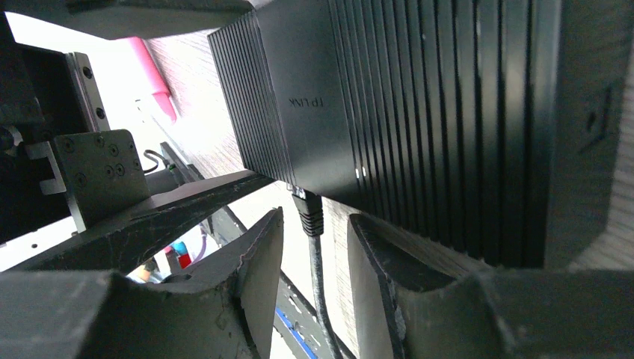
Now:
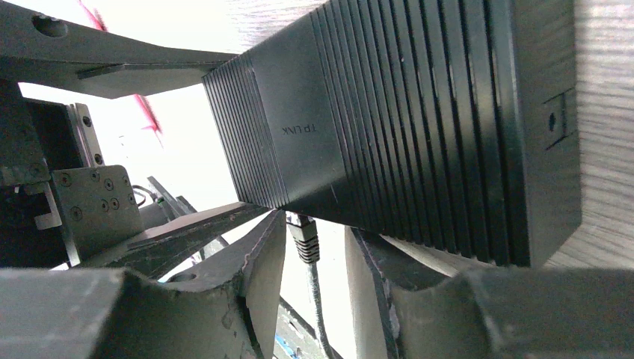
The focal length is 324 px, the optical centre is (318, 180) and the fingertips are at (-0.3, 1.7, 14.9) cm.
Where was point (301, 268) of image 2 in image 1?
[305, 240]
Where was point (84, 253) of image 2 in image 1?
[90, 220]
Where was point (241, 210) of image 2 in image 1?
[246, 181]
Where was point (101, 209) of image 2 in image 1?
[106, 175]
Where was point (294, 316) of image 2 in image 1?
[294, 292]
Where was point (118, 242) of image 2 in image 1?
[124, 208]
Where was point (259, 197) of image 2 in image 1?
[265, 168]
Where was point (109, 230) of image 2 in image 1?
[114, 196]
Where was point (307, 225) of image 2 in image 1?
[312, 198]
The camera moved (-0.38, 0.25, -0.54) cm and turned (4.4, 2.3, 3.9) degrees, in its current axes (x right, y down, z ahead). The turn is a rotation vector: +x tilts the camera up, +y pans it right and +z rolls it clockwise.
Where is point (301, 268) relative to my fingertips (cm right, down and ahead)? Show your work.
Match in image 1: (305, 240)
Lens distortion: small
With the camera's turn undone = (305, 240) rotated by (-4.4, -2.3, -3.9) degrees = (297, 268)
Parallax in x = 297 - 301 = -4 px, too small to triangulate
Estimated depth ≈ 21.3 cm
Right of the camera = (x - centre x) * depth / focal length = (301 - 318) * 21.3 / 324 = -1.1 cm
Down from the camera = (y - centre y) * depth / focal length = (268 - 180) * 21.3 / 324 = 5.8 cm
From the fingertips = (right, down, depth) - fingertips = (-1.1, 5.8, 21.3) - (-0.3, 1.7, 14.9) = (-0.8, 4.1, 6.4) cm
If I closed now, would that point be between the fingertips? no
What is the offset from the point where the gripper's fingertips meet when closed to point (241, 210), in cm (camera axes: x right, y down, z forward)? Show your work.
Match in image 1: (246, 181)
Lens distortion: small
With the camera's turn undone = (246, 181) rotated by (-4.4, -2.3, -3.9) degrees = (233, 211)
Parallax in x = 233 - 241 = -8 px, too small to triangulate
Estimated depth ≈ 15.6 cm
Right of the camera = (x - centre x) * depth / focal length = (241 - 318) * 15.6 / 324 = -3.7 cm
Down from the camera = (y - centre y) * depth / focal length = (210 - 180) * 15.6 / 324 = 1.4 cm
From the fingertips = (right, down, depth) - fingertips = (-3.7, 1.4, 15.6) - (-0.3, 1.7, 14.9) = (-3.4, -0.3, 0.7) cm
If I closed now, would that point be between the fingertips? maybe
